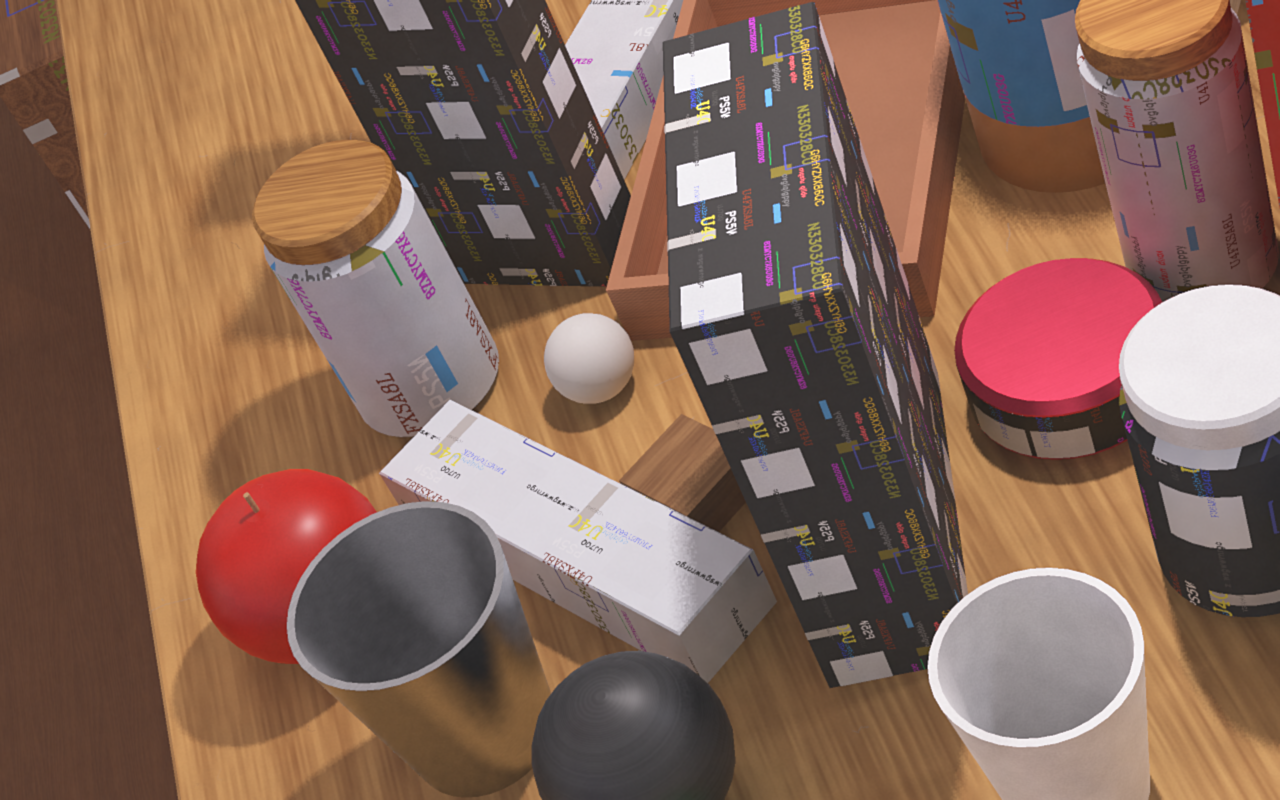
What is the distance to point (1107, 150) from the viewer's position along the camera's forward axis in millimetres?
889

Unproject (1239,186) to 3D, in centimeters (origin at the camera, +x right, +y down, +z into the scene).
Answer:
(23.3, -8.3, 88.9)

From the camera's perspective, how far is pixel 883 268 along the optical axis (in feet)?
2.786

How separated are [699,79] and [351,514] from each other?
9.63 inches

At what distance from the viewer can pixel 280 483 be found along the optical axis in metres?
0.939

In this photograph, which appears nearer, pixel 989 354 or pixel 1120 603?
pixel 1120 603

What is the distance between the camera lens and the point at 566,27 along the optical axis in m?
1.213

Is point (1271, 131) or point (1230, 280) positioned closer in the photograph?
point (1271, 131)

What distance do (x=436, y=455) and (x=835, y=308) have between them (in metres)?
0.295

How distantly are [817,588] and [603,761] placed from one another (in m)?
0.101

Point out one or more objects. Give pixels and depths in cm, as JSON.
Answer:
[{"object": "jar", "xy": [1178, 141], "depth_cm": 86.4}, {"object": "cup", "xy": [410, 620], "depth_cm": 90.7}]

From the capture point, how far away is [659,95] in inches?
43.09

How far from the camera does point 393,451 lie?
1039 mm

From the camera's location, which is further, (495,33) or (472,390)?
(472,390)

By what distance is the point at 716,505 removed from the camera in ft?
3.075

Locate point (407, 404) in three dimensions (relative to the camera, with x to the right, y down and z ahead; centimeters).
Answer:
(-10.3, 0.2, 101.7)

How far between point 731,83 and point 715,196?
0.057 m

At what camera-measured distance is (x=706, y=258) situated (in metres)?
0.750
